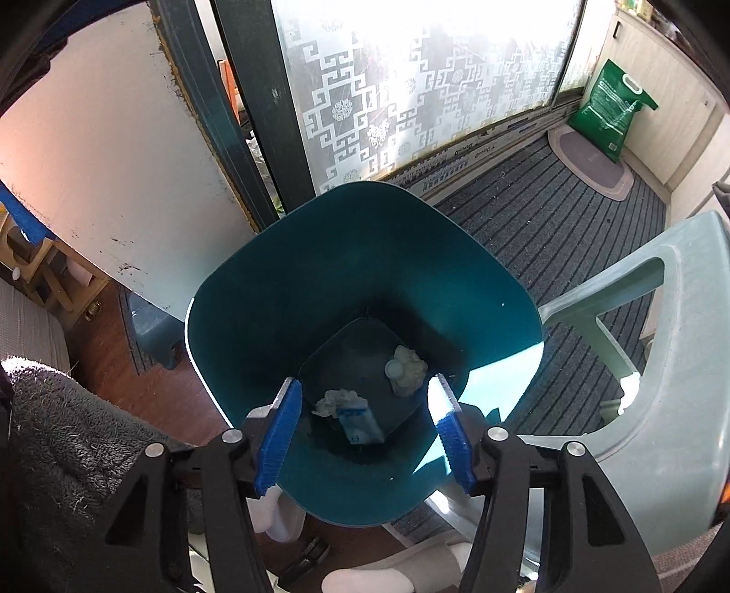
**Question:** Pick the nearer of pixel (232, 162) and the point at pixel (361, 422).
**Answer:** Pixel (232, 162)

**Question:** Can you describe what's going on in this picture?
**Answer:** A gripper with blue-padded fingers is held over a teal bin with a few bits of rubbish at the bottom, next to a pale plastic stool and a patterned glass door.

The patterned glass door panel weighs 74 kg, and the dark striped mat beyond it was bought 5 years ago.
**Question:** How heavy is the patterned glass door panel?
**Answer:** The patterned glass door panel weighs 74 kg.

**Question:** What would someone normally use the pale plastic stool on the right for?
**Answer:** Sitting on

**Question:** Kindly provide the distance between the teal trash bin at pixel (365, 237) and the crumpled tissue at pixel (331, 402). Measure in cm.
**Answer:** 25.4cm

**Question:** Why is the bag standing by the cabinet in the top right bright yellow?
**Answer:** That bag is actually green, not yellow.

